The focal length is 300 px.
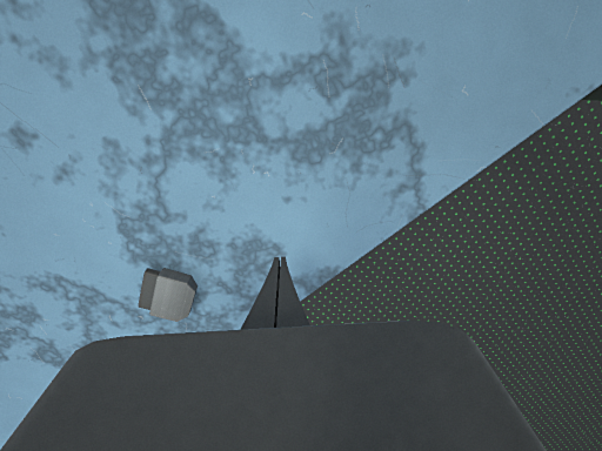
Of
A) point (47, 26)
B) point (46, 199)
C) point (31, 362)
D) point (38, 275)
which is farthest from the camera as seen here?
point (31, 362)

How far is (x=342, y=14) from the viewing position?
14.1cm

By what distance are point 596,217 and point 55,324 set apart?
4.353ft

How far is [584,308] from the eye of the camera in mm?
1098

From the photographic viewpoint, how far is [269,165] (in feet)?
0.561

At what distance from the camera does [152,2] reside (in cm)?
13.7

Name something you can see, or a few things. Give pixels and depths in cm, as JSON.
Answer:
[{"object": "plug", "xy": [167, 294], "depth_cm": 19.6}]

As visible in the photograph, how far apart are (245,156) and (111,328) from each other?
16.7cm

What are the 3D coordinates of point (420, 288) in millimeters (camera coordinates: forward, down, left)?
(1040, 220, -417)

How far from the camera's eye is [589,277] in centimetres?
103.8

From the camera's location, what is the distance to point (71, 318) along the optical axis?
0.707 feet

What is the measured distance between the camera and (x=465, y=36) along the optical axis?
5.75 inches

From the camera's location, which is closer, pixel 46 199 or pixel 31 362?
pixel 46 199

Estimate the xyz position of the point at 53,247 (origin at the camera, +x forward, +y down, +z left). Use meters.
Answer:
(0.190, 0.014, 0.158)

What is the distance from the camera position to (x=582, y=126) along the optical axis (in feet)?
2.678

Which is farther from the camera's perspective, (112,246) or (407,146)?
(112,246)

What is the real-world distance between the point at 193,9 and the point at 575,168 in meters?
1.121

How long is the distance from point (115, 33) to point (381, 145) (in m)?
0.144
